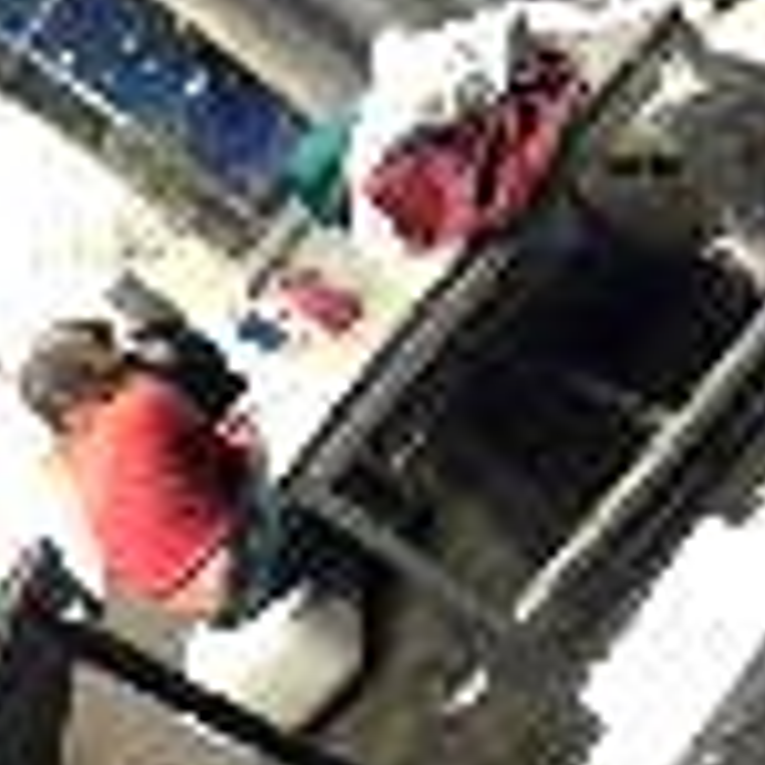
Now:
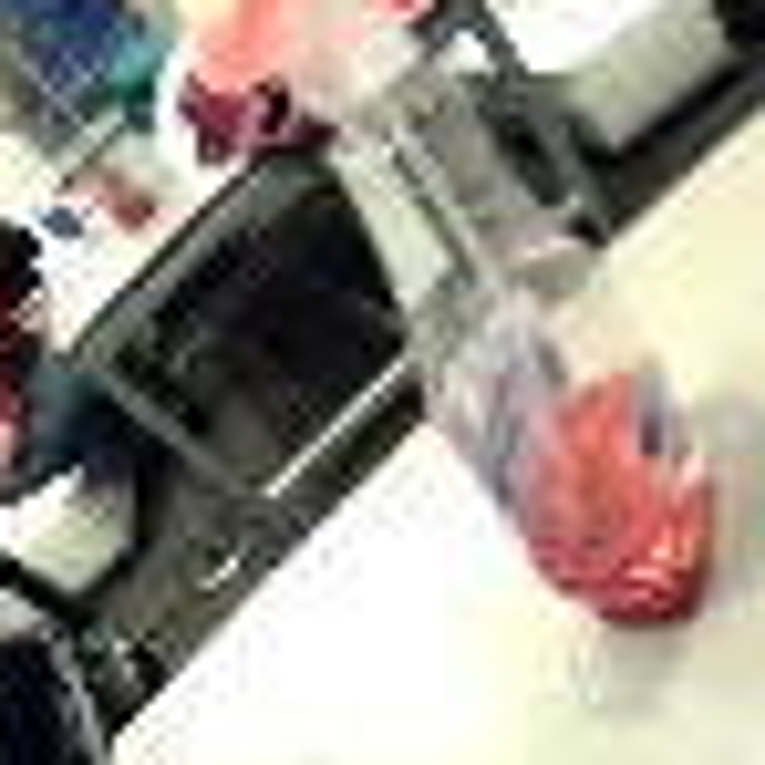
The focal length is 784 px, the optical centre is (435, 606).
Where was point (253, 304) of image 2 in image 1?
[473, 400]
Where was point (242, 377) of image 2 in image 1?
[470, 479]
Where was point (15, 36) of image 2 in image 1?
[184, 148]
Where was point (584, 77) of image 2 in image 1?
out of view
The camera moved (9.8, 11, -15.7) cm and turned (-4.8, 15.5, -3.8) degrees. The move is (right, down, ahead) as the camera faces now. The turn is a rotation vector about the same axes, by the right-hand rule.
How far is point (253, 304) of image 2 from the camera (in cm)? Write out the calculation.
Match in image 1: (473, 400)
Lens distortion: too large to triangulate
Depth by eye ~ 242.6 cm
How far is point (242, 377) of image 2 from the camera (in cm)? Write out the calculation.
Match in image 1: (470, 479)
Lens distortion: too large to triangulate
Depth by eye ~ 216.4 cm
